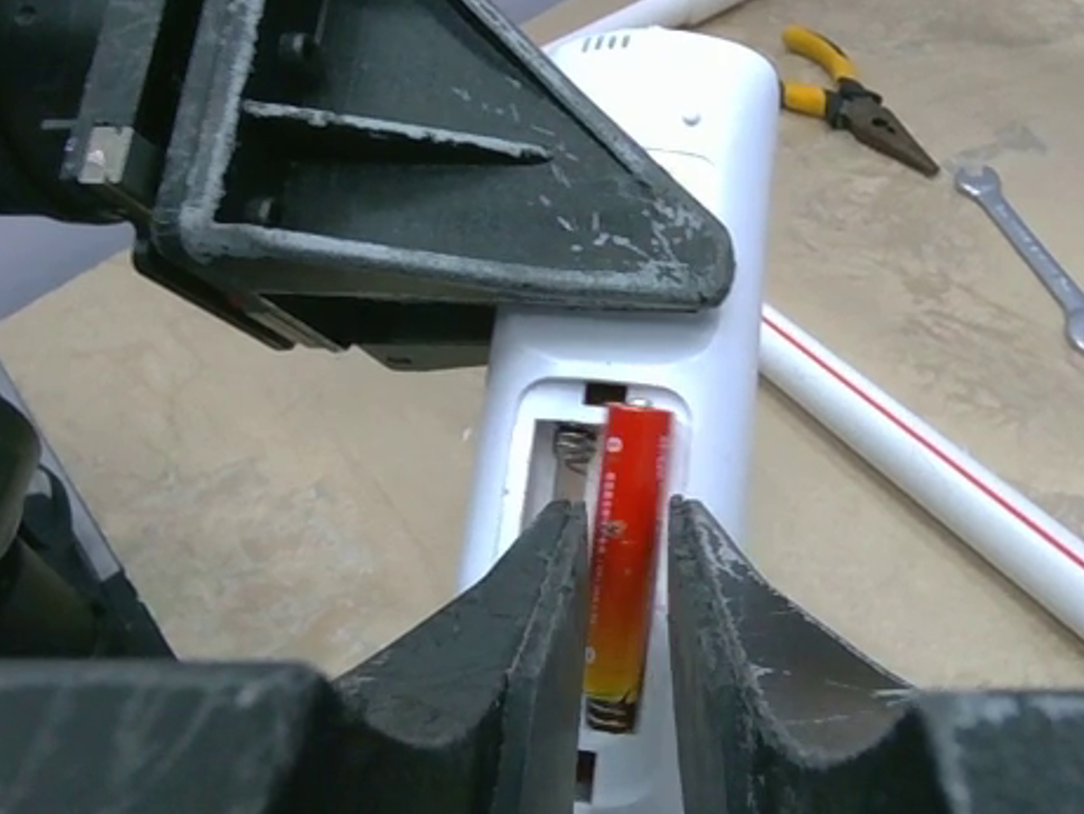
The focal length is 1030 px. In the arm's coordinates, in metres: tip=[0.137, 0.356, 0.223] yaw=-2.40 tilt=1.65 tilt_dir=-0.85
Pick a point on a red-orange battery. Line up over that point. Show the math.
Red-orange battery: pixel (636, 448)
Spot straight below the gripper: (624, 526)
Gap right in the image ≈ 0.003 m
Gap up in the image ≈ 0.008 m
Image right, in the arm's axes = (cos(yaw), sin(yaw)) = (cos(-2.40), sin(-2.40)) = (-0.737, -0.675)
Image up, in the arm's axes = (-sin(yaw), cos(yaw)) = (0.675, -0.737)
Move = gap right × image right + gap up × image up = 0.003 × (-0.737, -0.675) + 0.008 × (0.675, -0.737) = (0.003, -0.008) m
Goal = tip + move = (0.137, 0.356) + (0.003, -0.008) = (0.140, 0.348) m
Length of the move = √(0.003² + (-0.008)²) = 0.009 m
Lined up before the move (within 0.02 m)? 0.009 < 0.02, so yes
